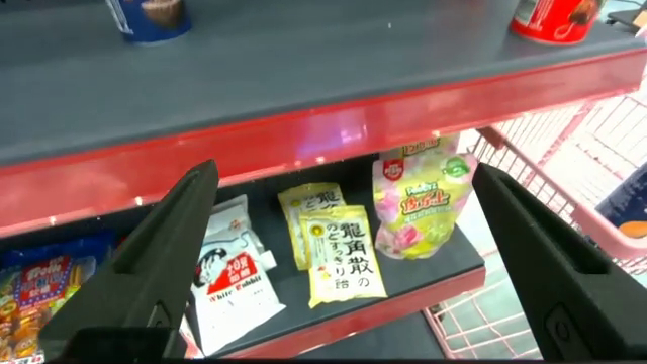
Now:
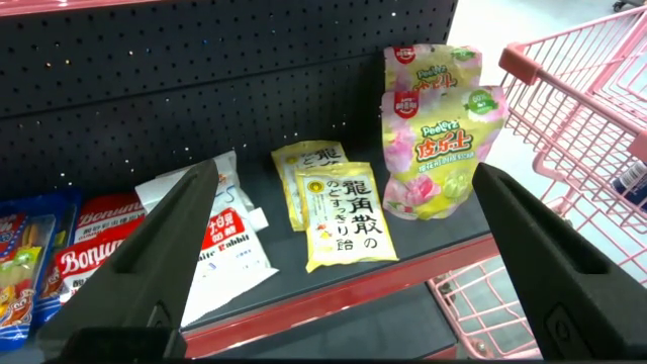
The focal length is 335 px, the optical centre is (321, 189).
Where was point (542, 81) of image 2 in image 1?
[508, 149]
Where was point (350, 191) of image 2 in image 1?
[346, 234]
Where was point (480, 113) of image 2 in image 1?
[456, 176]
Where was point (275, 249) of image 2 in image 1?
[283, 286]
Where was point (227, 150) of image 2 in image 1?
[240, 193]
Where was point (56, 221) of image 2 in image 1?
[95, 262]
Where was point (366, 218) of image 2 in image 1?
[360, 260]
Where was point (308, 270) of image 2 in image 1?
[311, 306]
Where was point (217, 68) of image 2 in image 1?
hidden
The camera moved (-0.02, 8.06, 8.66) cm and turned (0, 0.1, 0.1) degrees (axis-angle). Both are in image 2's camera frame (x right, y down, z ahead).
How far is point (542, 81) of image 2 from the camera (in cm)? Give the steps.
In image 1: (508, 149)
Lens distortion: small
Corrected for the turn = (508, 149) rotated by (0, -0.1, -0.1) degrees = (507, 149)
Disparity in y = 149 - 81 = 68 px
Pixels from centre = 149 - 189 = -40 px
Depth = (focal length × move down - pixels from centre × move ahead) / disparity = (335 × 8.06 - (-40) × 8.66) / 68 = (2700.1 - (-346.4)) / 68 = 3046.5 / 68 = 44.8 cm
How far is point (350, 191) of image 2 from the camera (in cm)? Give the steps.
In image 1: (346, 234)
Lens distortion: small
Corrected for the turn = (346, 234) rotated by (0, -0.1, -0.1) degrees = (345, 234)
Disparity in y = 234 - 191 = 43 px
Pixels from centre = 234 - 189 = 45 px
Depth = (focal length × move down - pixels from centre × move ahead) / disparity = (335 × 8.06 - 45 × 8.66) / 43 = (2700.1 - 389.7) / 43 = 2310.4 / 43 = 53.7 cm
